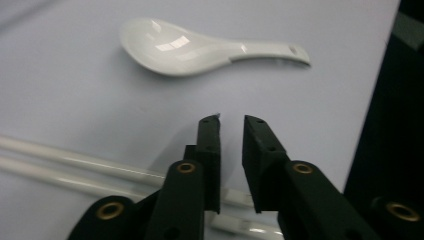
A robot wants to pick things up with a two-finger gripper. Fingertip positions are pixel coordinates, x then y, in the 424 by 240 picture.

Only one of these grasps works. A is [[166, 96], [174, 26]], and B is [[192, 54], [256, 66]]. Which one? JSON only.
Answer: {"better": "A", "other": "too_narrow"}

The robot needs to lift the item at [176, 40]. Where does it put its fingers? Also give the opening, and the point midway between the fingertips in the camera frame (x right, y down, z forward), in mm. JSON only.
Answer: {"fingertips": [[222, 35], [228, 87]], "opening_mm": 48, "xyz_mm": [10, -44, 158]}

